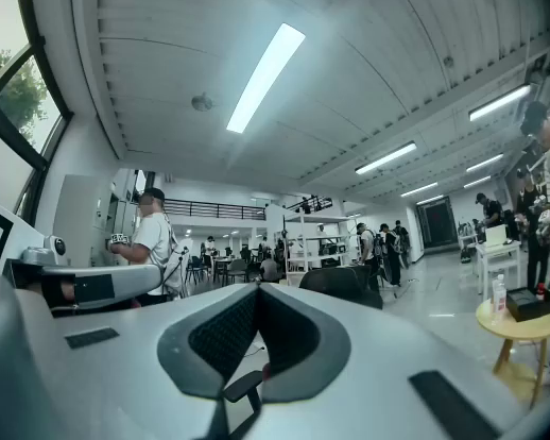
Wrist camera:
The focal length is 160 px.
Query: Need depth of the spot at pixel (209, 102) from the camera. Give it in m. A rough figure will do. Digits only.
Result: 1.12
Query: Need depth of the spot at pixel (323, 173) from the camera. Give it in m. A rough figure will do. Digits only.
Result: 3.26
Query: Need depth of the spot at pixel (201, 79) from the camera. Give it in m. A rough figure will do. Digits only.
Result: 1.18
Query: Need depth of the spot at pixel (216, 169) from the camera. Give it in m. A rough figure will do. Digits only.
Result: 2.84
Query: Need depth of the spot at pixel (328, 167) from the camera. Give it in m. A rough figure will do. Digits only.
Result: 3.13
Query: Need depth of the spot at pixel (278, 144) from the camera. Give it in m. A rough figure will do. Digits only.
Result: 2.46
